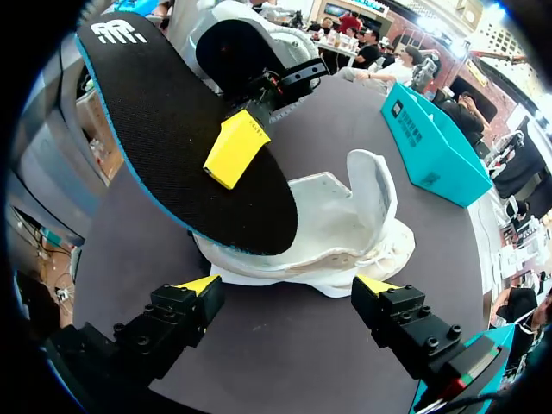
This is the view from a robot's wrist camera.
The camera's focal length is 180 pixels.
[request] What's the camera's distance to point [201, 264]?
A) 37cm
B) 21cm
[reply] B
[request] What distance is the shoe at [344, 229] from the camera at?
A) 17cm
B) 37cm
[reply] A
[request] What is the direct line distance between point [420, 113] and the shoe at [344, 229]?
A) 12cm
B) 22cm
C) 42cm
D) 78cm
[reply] C
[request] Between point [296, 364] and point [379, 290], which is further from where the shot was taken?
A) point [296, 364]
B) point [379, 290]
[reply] A
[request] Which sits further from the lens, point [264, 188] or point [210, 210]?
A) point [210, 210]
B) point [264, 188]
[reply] B
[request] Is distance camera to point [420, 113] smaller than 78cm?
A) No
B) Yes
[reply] B
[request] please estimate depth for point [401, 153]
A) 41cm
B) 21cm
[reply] A
